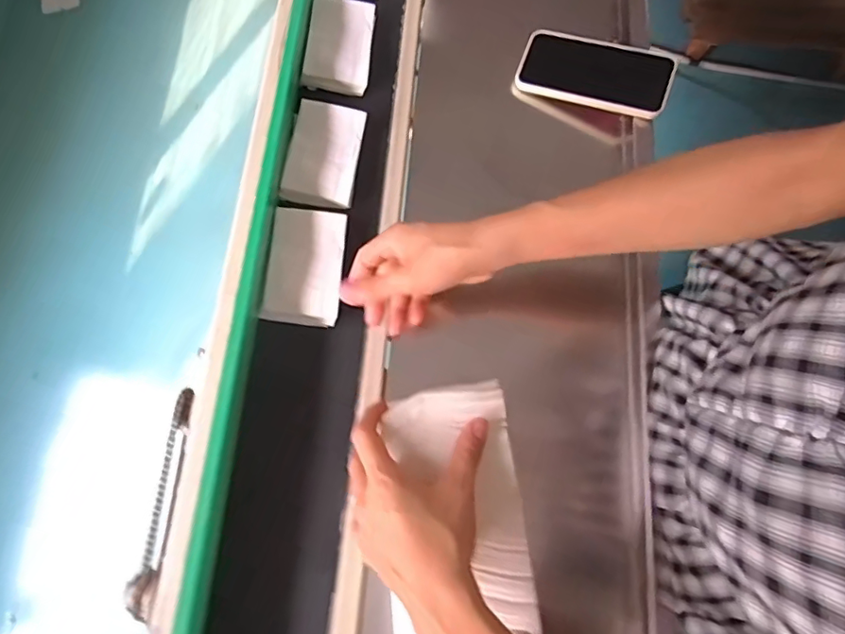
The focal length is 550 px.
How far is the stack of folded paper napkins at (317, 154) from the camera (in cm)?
55.5
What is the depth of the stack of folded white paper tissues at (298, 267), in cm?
51.9
